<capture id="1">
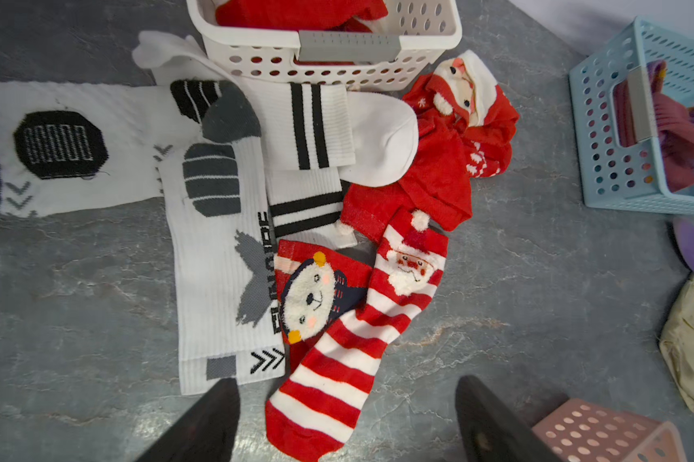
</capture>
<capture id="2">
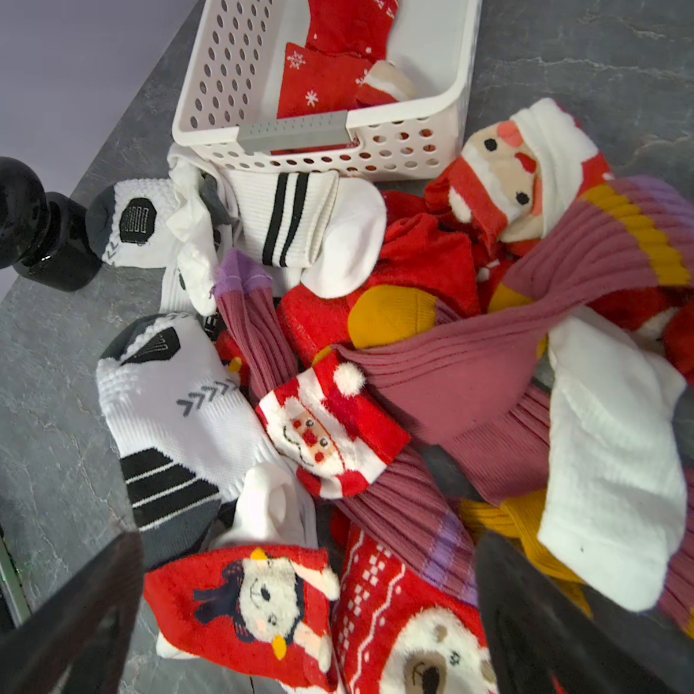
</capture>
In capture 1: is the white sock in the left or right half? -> Left.
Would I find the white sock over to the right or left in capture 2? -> Right.
